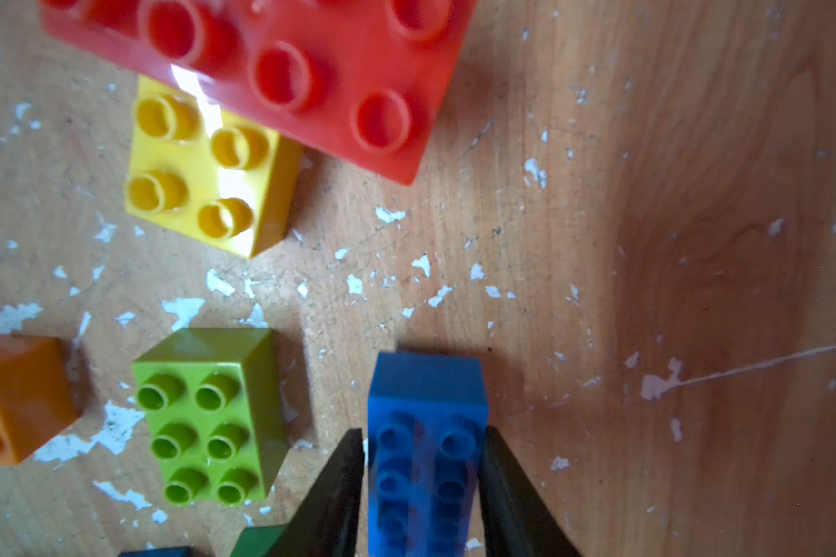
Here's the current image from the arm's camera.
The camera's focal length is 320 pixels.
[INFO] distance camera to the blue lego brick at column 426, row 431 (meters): 0.085
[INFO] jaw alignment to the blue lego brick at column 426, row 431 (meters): 0.001 to the right / 0.013 up
